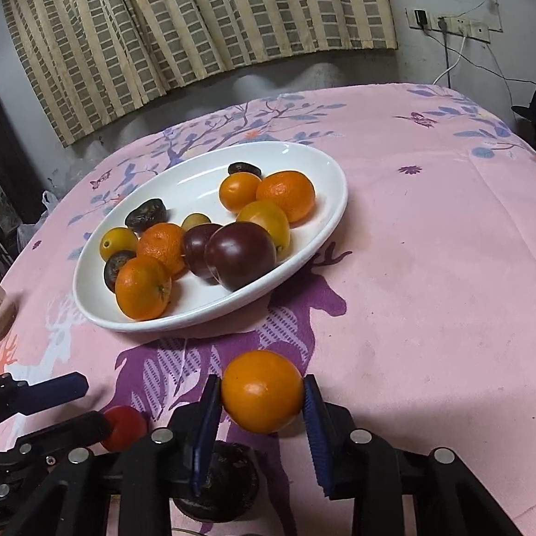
Q1. Asked which side of the red cherry tomato at (124, 427) the orange fruit at (262, 392) is on, which answer would be a lie, left or right?
A1. Left.

Q2. The red cherry tomato at (124, 427) would vanish from the frame earliest under a pan in which direction, left or right?
A2. Right.

